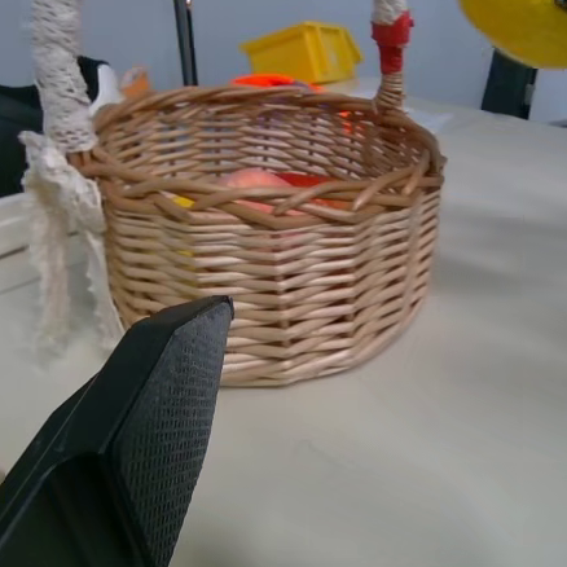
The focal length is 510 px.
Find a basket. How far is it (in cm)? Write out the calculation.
Location: (281, 263)
Opposite edges: (25, 176), (442, 176)
Size in the image = 442 - 25 = 417 px
Real size: about 18.9 cm
Depth = focal length * real size / size in the image = 510 * 18.9 / 417 = 23.1 cm
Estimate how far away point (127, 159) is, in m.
0.311
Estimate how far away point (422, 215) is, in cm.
25.6
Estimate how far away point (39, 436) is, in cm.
6.0
